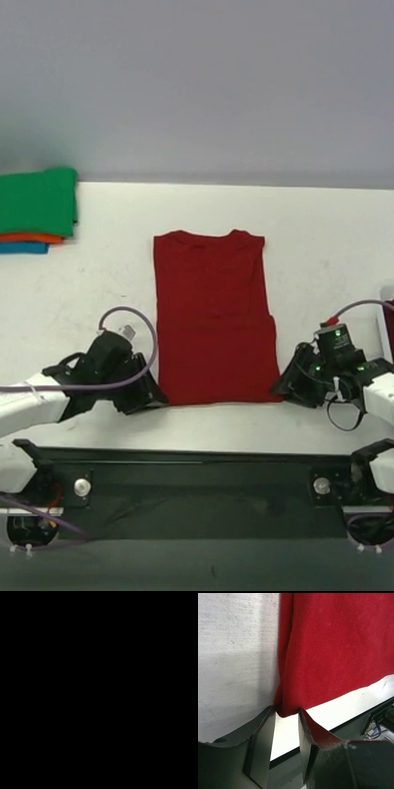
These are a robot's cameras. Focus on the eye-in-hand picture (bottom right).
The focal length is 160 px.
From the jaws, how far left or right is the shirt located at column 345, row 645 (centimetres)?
Right by 6.1cm
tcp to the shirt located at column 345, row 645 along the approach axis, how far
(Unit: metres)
0.064m
